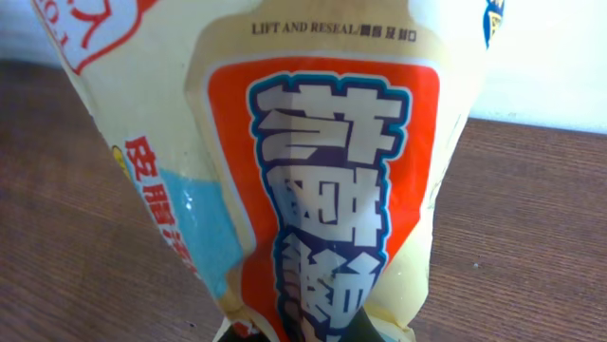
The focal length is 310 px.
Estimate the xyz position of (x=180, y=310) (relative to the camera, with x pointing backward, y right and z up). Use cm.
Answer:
(-20.8, -8.2, -9.5)

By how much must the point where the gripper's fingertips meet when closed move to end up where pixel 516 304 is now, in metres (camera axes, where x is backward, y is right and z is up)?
(-0.077, 0.122, -0.041)

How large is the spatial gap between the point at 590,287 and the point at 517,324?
0.149ft

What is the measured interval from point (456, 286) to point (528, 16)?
0.516ft

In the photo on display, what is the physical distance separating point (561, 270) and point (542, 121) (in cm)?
10.6

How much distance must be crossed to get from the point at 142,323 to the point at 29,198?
184 mm

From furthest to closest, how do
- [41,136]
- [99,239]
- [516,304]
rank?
[41,136], [99,239], [516,304]

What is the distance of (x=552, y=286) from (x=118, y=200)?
1.037 ft

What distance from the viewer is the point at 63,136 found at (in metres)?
0.319

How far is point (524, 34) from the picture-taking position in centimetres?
17.6

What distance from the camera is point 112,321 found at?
21.5cm

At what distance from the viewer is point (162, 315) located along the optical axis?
0.209 m

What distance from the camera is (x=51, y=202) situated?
0.914 ft

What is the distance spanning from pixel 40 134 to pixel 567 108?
0.481m

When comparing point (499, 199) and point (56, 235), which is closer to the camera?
point (499, 199)

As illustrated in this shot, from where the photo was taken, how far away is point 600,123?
209 millimetres

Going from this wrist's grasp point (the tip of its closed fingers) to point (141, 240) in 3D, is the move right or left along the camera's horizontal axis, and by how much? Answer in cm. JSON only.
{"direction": "left", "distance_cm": 12.5}

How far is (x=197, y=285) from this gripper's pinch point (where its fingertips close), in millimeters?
147

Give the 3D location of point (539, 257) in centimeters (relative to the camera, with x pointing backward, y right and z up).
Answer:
(-18.0, 14.1, -5.2)

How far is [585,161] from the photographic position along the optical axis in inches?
7.90

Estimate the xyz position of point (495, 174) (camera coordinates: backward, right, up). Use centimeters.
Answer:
(-20.9, 13.3, -0.3)

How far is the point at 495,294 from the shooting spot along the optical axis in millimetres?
176

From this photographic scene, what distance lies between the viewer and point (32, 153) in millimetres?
317

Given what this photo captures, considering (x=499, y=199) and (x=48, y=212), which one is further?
(x=48, y=212)

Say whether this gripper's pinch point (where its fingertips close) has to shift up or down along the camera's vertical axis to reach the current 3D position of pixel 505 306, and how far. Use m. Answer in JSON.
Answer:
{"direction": "down", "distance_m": 0.042}

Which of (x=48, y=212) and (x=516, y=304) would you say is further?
(x=48, y=212)

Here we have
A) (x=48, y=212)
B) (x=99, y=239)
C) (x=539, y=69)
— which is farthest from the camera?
(x=48, y=212)
